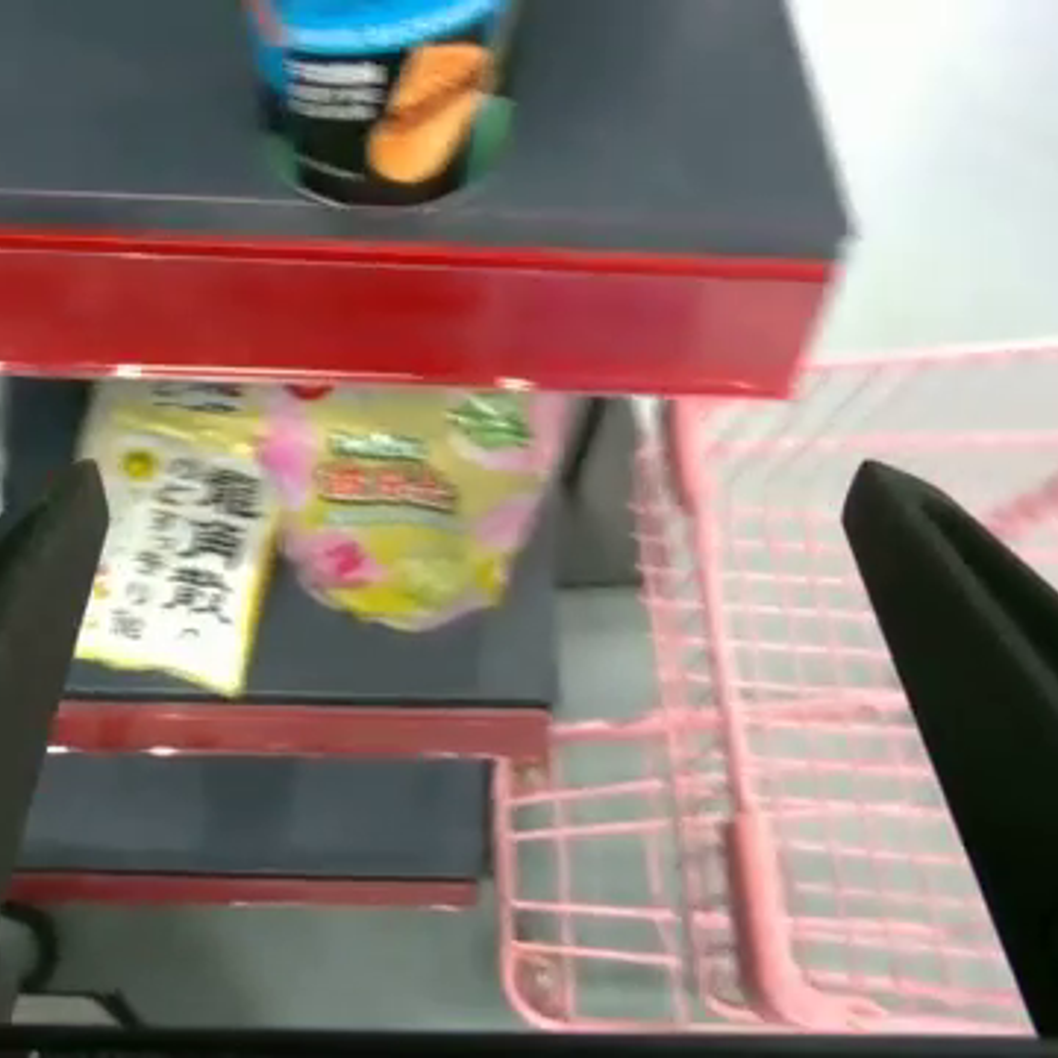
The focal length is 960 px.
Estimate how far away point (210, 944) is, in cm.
103.8
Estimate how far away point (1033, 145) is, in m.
1.716
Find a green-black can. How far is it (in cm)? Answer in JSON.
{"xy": [377, 83], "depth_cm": 20.1}
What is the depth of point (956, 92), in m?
1.765
